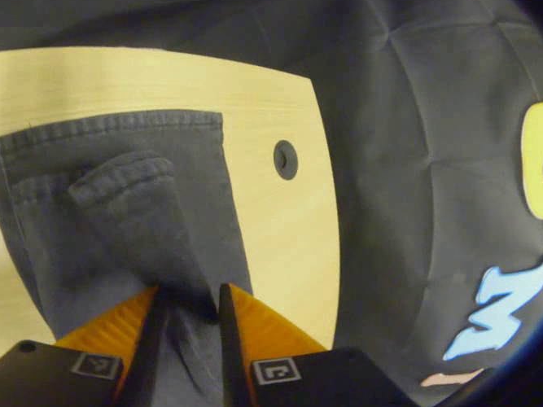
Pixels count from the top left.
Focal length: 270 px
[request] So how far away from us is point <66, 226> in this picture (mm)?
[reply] Around 106 millimeters.
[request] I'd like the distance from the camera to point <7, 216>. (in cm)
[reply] Around 9.0 centimeters.
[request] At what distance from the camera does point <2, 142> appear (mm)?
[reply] Around 79 millimeters.
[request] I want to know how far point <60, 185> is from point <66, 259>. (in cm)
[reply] Around 4.8 centimeters.
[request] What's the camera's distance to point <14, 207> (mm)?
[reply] Around 90 millimeters.
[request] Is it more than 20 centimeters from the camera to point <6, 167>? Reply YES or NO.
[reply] NO.
